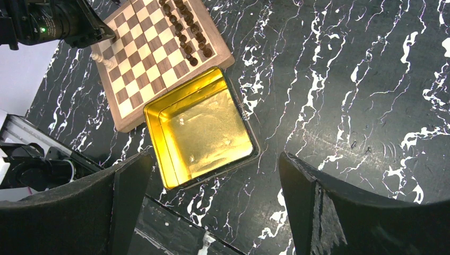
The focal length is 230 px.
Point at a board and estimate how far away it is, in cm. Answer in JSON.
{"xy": [152, 68], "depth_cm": 48.2}
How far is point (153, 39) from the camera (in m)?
0.496
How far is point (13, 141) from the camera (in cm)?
64.8
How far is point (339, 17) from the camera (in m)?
0.393
